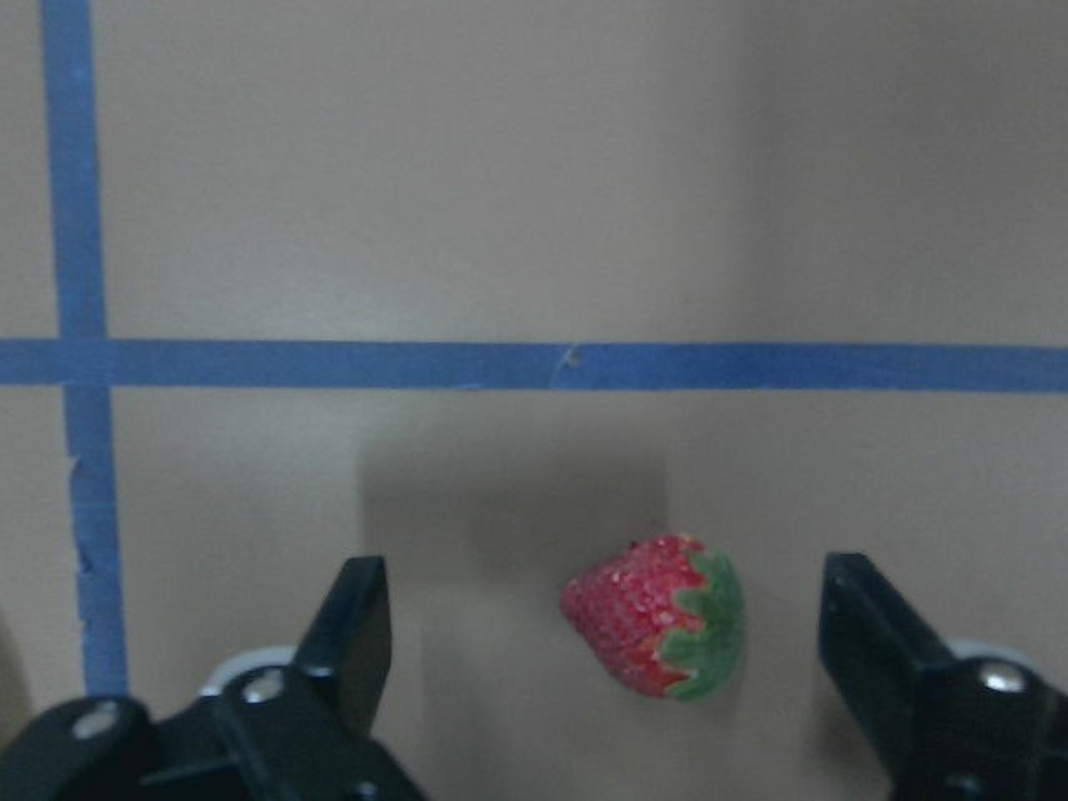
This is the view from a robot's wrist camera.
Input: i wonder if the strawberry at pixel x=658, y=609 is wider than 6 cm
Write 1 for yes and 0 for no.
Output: 0
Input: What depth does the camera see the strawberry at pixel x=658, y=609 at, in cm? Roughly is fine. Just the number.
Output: 15
